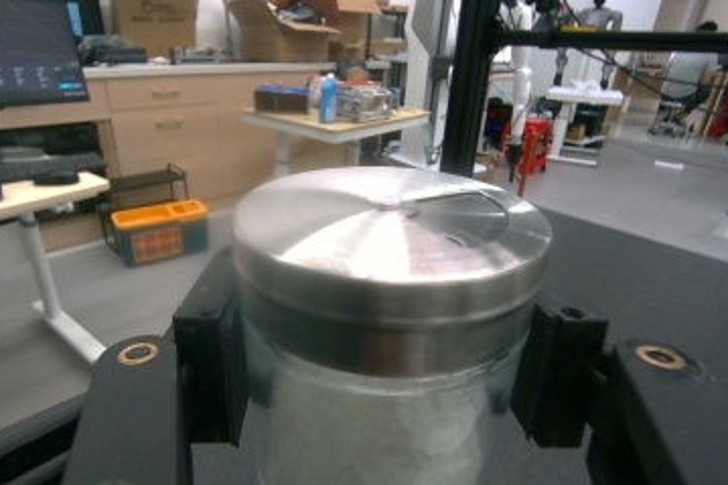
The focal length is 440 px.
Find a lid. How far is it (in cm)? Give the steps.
Pixel: (390, 256)
Endpoints: (238, 270), (542, 270)
Size in pixels = 542 - 238 = 304 px
Physical size: about 4.7 cm
Distance = focal length * physical size / size in pixels = 440 * 4.7 / 304 = 6.8 cm
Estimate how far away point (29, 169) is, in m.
1.175
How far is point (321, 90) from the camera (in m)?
1.778
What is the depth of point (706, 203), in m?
2.929
